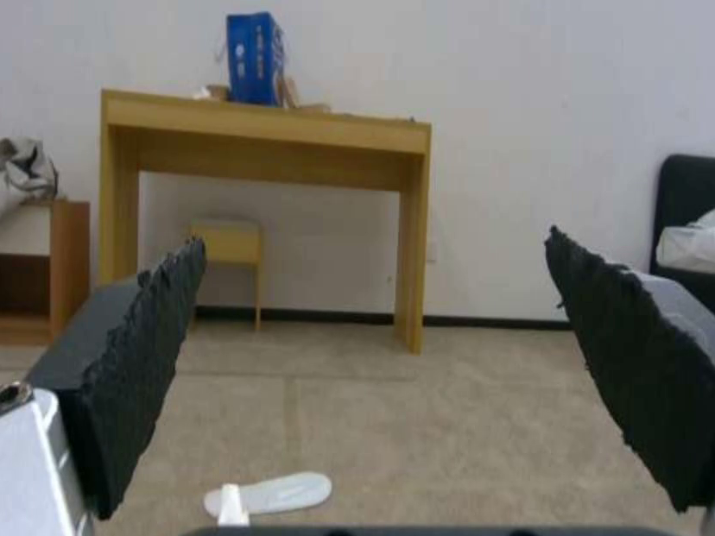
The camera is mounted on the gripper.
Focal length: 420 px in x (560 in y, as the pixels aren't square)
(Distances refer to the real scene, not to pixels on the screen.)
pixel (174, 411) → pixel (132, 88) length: 1.4 m
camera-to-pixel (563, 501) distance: 1.0 m
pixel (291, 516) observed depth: 0.9 m
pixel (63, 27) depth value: 2.0 m
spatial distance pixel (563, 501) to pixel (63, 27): 2.6 m
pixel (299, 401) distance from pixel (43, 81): 1.8 m
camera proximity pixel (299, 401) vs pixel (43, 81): pixel (299, 401)
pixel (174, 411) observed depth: 1.3 m
